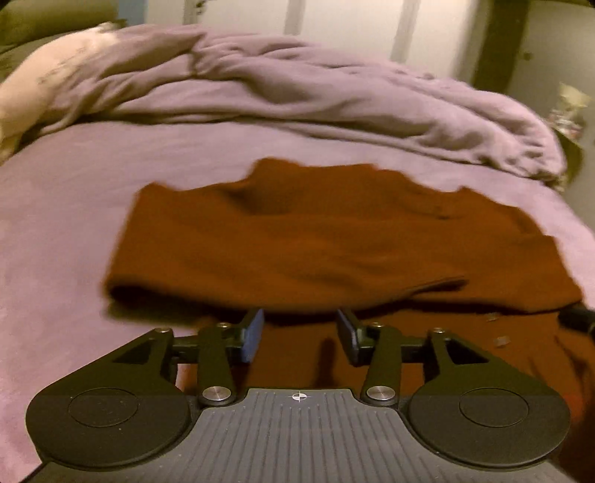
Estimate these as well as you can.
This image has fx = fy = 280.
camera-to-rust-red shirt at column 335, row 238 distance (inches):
10
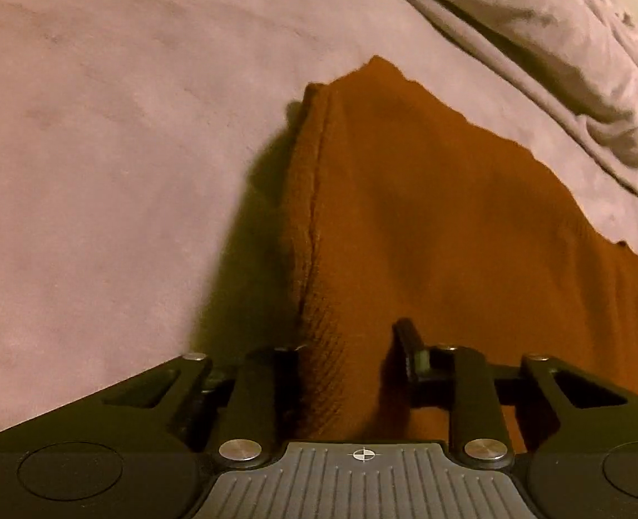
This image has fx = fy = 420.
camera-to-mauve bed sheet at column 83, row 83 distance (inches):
6
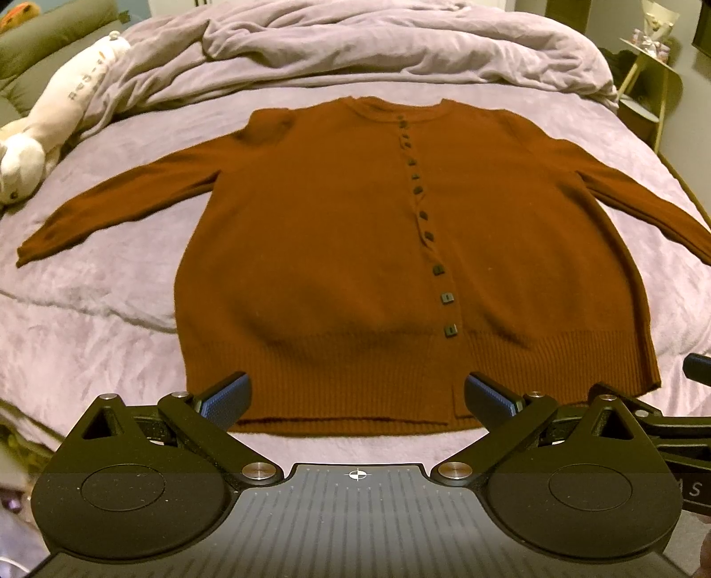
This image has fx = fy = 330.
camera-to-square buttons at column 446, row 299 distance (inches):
10
